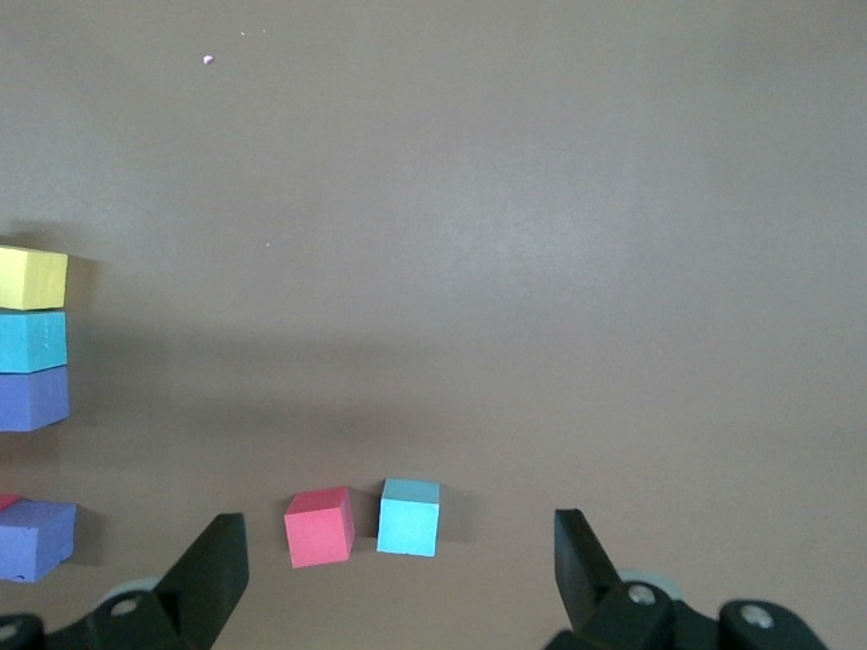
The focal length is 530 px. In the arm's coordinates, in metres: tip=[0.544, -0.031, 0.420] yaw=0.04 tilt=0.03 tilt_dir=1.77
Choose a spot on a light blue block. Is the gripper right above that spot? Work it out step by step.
Light blue block: pixel (411, 501)
Going straight down, the gripper lands at: (425, 348)
Gap right in the picture ≈ -0.016 m
Gap up in the picture ≈ -0.155 m
Picture right, in the arm's axes = (cos(yaw), sin(yaw)) = (cos(0.04), sin(0.04)) = (0.999, 0.040)
Picture up, in the arm's axes = (-sin(yaw), cos(yaw)) = (-0.040, 0.999)
Move = gap right * picture right + gap up * picture up = -0.016 * (0.999, 0.040) + (-0.155) * (-0.040, 0.999) = (-0.010, -0.155) m
New position = tip + move = (0.544, -0.031) + (-0.010, -0.155) = (0.534, -0.186) m
Distance to move = sqrt((-0.010)^2 + (-0.155)^2) = 0.155 m
Lined up (within 0.02 m)? 0.155 >= 0.02, so no
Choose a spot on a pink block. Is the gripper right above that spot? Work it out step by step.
Pink block: pixel (320, 528)
Going straight down, the gripper lands at: (425, 348)
Gap right in the picture ≈ -0.111 m
Gap up in the picture ≈ -0.182 m
Picture right, in the arm's axes = (cos(yaw), sin(yaw)) = (cos(0.04), sin(0.04)) = (0.999, 0.040)
Picture up, in the arm's axes = (-sin(yaw), cos(yaw)) = (-0.040, 0.999)
Move = gap right * picture right + gap up * picture up = -0.111 * (0.999, 0.040) + (-0.182) * (-0.040, 0.999) = (-0.104, -0.186) m
New position = tip + move = (0.544, -0.031) + (-0.104, -0.186) = (0.440, -0.217) m
Distance to move = sqrt((-0.104)^2 + (-0.186)^2) = 0.213 m
Lined up (within 0.02 m)? 0.213 >= 0.02, so no
